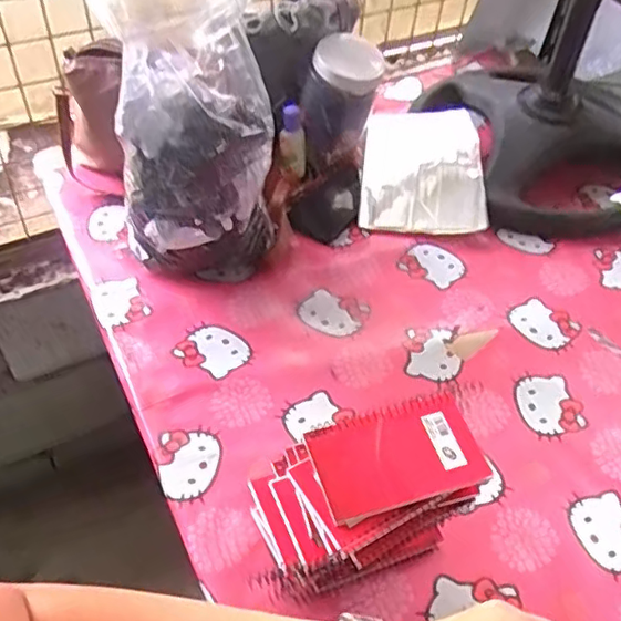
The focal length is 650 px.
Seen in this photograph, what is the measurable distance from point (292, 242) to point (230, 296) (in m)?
0.125

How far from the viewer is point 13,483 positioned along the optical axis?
136.5cm

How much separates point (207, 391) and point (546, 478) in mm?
370

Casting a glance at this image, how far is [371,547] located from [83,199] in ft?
2.178

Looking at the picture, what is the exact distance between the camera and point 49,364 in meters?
1.158

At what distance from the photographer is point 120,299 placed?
788 mm

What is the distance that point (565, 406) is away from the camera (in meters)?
0.729

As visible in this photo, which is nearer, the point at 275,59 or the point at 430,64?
the point at 275,59

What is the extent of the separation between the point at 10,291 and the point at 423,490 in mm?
810

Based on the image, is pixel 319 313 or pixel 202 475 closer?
pixel 202 475

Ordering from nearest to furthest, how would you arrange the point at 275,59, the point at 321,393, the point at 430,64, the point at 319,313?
1. the point at 321,393
2. the point at 319,313
3. the point at 275,59
4. the point at 430,64

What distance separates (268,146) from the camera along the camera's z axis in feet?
2.561

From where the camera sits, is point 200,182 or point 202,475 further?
point 200,182

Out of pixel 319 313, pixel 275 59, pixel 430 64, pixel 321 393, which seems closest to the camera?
pixel 321 393

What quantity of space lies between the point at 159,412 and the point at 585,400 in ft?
1.553

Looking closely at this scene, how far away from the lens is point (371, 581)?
57.9 centimetres

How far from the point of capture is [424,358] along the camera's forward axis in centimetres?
76.6

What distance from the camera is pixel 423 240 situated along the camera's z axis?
2.972 ft

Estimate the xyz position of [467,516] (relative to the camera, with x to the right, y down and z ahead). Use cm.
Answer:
(15.5, 20.4, 62.6)

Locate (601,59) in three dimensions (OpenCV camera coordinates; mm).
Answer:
(579, -492, 1389)

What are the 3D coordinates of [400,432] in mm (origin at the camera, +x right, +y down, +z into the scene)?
(72, 99, 521)

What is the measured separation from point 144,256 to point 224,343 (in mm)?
161

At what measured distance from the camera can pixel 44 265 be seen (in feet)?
3.570
